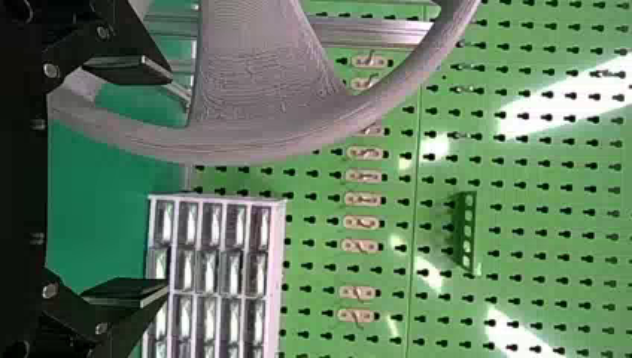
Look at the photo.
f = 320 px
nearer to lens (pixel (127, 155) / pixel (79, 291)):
pixel (79, 291)
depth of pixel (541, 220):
0.683 m
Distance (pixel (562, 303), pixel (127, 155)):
0.897 m
